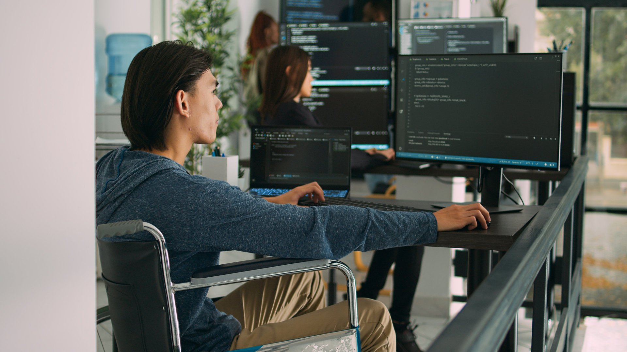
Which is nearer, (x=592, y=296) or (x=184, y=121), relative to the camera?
(x=184, y=121)

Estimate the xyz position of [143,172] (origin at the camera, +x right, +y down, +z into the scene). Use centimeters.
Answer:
(-33, -1, 112)

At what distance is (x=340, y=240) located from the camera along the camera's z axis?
1.17 meters

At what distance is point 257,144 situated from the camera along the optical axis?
2018 mm

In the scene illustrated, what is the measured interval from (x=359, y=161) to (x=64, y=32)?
5.60 feet

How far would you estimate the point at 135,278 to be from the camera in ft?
3.36

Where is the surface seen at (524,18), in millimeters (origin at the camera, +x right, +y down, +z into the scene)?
(1801, -1345, 4883)

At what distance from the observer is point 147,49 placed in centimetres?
126

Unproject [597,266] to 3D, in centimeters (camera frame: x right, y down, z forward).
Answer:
(230, 74, 466)

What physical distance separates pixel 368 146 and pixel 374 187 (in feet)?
6.97

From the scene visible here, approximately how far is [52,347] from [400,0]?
300 cm

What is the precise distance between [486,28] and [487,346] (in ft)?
8.50

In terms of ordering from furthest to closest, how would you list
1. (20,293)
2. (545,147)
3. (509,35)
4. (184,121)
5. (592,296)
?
(509,35), (592,296), (545,147), (184,121), (20,293)

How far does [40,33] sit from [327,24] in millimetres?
2300

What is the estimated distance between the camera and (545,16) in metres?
5.54

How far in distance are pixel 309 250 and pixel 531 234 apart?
411 mm

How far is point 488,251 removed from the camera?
161cm

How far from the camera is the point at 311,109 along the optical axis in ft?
9.27

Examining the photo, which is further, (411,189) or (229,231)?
(411,189)

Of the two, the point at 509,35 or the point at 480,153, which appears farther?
the point at 509,35

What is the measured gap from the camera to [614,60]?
5.37m

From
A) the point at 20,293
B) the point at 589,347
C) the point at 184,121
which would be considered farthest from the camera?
the point at 589,347

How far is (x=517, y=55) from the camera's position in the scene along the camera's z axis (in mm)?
1605
